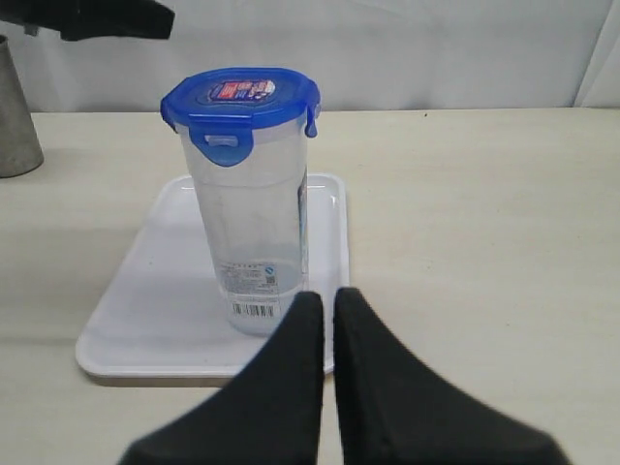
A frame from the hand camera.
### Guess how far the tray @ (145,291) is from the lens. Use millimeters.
The depth is 402 millimeters.

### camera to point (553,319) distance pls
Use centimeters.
The camera is 36.3 centimeters from point (553,319).

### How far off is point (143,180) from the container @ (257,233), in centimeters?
About 31.1 centimeters, straight-line.

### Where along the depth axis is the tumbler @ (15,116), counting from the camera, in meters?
Around 0.544 meters.

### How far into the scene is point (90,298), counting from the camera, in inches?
Roughly 15.7 inches.

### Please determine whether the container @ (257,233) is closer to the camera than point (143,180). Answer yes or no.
Yes.

